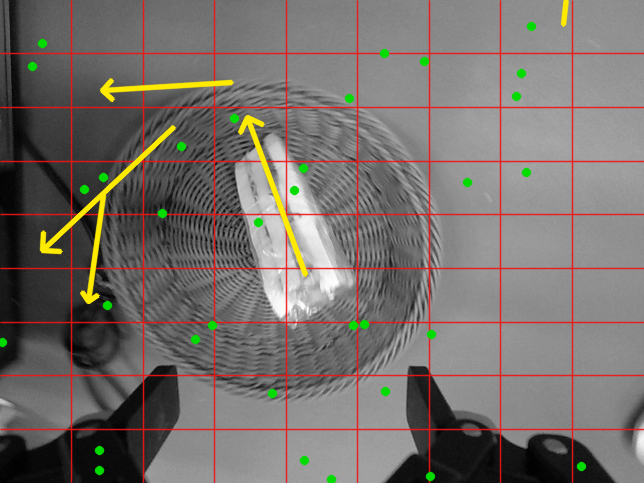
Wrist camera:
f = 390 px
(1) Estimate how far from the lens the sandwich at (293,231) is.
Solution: 275 millimeters
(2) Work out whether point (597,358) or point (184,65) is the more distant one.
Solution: point (597,358)
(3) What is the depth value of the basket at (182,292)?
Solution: 396 millimeters
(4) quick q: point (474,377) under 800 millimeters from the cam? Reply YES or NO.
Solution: YES
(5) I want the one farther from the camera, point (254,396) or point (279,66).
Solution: point (254,396)
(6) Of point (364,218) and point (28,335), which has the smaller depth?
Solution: point (364,218)
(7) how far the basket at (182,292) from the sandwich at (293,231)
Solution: 181 millimeters
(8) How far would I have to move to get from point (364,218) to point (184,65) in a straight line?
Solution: 206 millimeters
